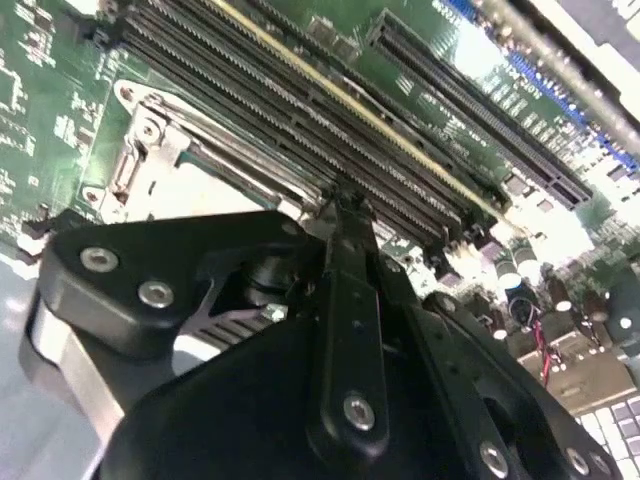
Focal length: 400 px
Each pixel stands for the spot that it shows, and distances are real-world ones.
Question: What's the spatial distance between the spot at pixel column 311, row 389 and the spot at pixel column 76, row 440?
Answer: The segment joining the spot at pixel column 311, row 389 and the spot at pixel column 76, row 440 has a length of 15.7 cm.

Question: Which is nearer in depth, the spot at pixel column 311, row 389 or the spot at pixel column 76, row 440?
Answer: When the spot at pixel column 311, row 389 and the spot at pixel column 76, row 440 are compared by distance to the camera, the closer is the spot at pixel column 311, row 389.

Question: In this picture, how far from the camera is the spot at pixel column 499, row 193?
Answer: The spot at pixel column 499, row 193 is at a depth of 13.9 cm.

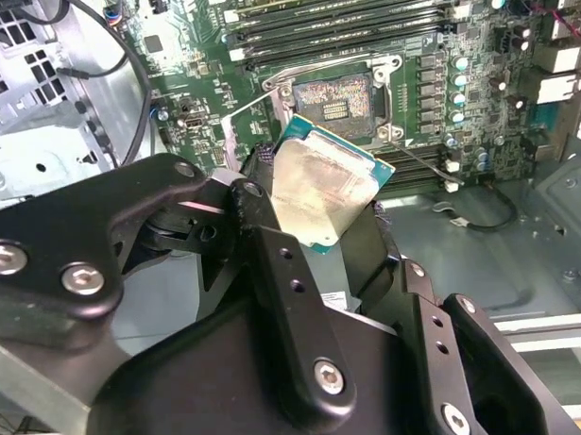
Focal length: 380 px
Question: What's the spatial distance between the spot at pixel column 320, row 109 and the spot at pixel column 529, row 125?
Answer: The segment joining the spot at pixel column 320, row 109 and the spot at pixel column 529, row 125 has a length of 16.7 cm.

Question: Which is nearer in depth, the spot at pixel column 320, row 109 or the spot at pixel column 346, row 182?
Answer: When the spot at pixel column 320, row 109 and the spot at pixel column 346, row 182 are compared by distance to the camera, the closer is the spot at pixel column 346, row 182.

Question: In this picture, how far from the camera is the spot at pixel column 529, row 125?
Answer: The spot at pixel column 529, row 125 is at a depth of 29.4 cm.

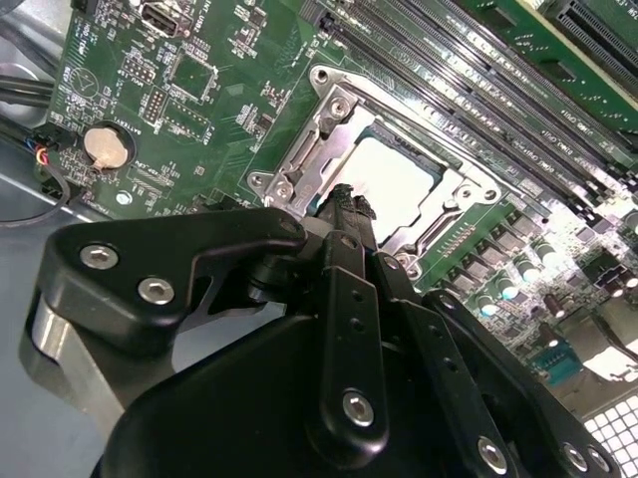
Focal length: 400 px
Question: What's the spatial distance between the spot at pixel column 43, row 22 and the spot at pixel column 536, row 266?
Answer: The segment joining the spot at pixel column 43, row 22 and the spot at pixel column 536, row 266 has a length of 25.8 cm.

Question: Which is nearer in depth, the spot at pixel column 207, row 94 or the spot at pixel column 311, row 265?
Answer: When the spot at pixel column 207, row 94 and the spot at pixel column 311, row 265 are compared by distance to the camera, the closer is the spot at pixel column 311, row 265.

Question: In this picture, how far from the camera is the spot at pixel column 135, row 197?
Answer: The spot at pixel column 135, row 197 is at a depth of 19.8 cm.

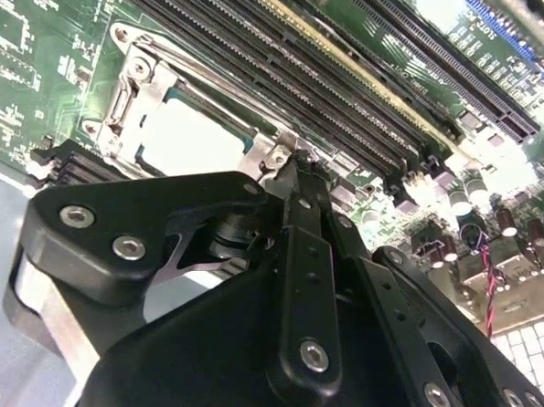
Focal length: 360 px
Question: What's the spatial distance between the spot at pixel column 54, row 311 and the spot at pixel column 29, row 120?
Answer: The segment joining the spot at pixel column 54, row 311 and the spot at pixel column 29, row 120 has a length of 15.5 cm.

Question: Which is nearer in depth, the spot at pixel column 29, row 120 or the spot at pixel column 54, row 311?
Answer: When the spot at pixel column 29, row 120 and the spot at pixel column 54, row 311 are compared by distance to the camera, the closer is the spot at pixel column 54, row 311.

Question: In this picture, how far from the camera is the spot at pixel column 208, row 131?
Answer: The spot at pixel column 208, row 131 is at a depth of 15.9 cm.

